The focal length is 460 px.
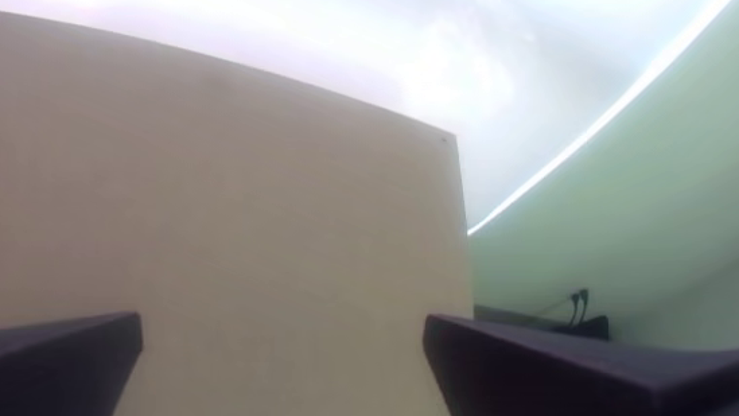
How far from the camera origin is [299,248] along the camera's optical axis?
424mm

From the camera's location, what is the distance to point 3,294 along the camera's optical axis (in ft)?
0.915

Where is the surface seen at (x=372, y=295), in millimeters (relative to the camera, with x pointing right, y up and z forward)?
(4, -83, 434)

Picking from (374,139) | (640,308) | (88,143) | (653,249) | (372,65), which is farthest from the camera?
(640,308)

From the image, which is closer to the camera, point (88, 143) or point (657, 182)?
point (88, 143)

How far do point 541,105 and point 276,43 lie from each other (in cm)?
43.5

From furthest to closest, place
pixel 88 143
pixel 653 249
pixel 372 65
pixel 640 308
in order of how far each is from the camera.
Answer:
pixel 640 308
pixel 653 249
pixel 372 65
pixel 88 143

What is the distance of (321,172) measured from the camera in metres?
0.478

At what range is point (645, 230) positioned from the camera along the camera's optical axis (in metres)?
1.024

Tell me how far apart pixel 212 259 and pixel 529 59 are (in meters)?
0.535

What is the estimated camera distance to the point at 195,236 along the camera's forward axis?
38.4 centimetres

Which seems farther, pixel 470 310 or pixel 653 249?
pixel 653 249

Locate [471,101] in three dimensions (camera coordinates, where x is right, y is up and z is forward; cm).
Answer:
(16.9, 17.0, 72.6)

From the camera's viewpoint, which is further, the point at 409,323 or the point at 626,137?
the point at 626,137

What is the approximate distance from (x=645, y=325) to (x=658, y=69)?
1.222 metres

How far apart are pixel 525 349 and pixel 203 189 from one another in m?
0.384

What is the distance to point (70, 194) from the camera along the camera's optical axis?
1.135 feet

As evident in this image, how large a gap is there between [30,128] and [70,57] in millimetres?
108

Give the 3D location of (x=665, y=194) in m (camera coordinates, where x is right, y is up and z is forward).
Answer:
(0.679, 0.029, 0.893)

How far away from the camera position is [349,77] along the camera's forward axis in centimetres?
68.4

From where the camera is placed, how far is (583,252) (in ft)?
3.683

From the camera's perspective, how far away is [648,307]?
4.788ft

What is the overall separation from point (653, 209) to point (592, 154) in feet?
0.984
